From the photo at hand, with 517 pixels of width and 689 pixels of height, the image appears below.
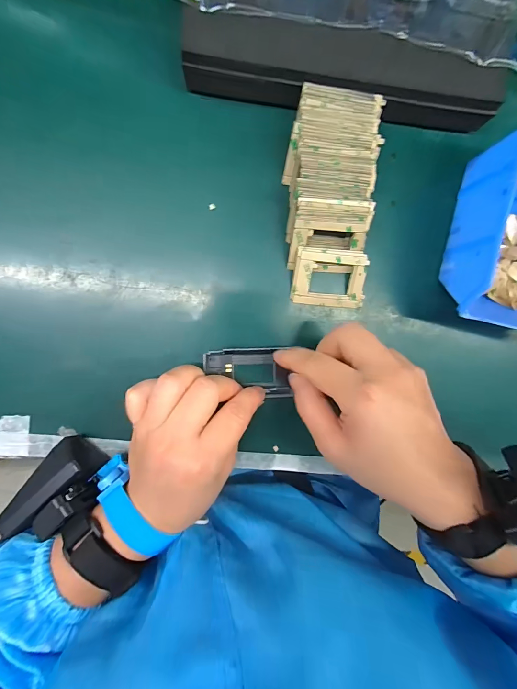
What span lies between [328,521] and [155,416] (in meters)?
0.192

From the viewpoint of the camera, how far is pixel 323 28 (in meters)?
0.213

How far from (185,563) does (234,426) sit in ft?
0.316

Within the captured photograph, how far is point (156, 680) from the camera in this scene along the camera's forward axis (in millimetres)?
153

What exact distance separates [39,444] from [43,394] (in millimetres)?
37

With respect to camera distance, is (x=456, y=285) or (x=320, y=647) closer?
(x=320, y=647)

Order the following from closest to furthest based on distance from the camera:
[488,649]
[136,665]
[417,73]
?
1. [136,665]
2. [488,649]
3. [417,73]

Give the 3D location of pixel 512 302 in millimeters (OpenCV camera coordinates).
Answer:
(199, -33, 261)

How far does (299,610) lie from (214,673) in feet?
0.170

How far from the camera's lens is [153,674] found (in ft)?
0.508

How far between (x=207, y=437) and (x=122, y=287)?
127 millimetres

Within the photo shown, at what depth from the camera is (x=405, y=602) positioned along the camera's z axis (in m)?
0.218

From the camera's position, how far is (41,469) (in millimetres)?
234

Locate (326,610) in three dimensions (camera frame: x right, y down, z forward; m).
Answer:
(0.038, 0.150, 0.188)

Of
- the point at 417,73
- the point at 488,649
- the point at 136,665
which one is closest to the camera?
the point at 136,665

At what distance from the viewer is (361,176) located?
0.748ft

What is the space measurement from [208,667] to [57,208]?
1.060ft

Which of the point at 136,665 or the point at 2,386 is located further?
the point at 2,386

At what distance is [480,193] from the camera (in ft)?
0.770

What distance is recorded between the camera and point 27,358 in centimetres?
24.5

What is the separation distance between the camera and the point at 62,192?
0.271 metres

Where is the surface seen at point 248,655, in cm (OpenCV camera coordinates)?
(-0.5, 15.4, 16.5)

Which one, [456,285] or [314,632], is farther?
[456,285]
